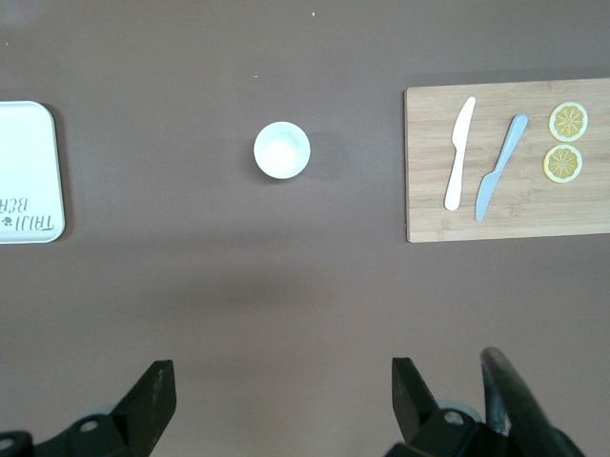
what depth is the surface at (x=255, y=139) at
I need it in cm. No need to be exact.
The z-distance from the camera to the surface at (x=255, y=139) is 58 centimeters.
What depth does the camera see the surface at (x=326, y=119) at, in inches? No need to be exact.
Seen from the camera, the surface at (x=326, y=119) lies at a depth of 23 inches.
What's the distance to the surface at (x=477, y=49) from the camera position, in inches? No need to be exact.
The camera is separated from the surface at (x=477, y=49) by 22 inches.
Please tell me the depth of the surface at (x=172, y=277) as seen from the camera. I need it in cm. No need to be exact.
The surface at (x=172, y=277) has a depth from the camera of 60 centimeters.
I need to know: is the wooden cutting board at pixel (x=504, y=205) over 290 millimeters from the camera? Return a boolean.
true
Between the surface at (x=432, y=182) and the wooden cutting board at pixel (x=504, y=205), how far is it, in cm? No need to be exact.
In the real scene, the wooden cutting board at pixel (x=504, y=205) and the surface at (x=432, y=182) are separated by 12 centimeters, point to point.
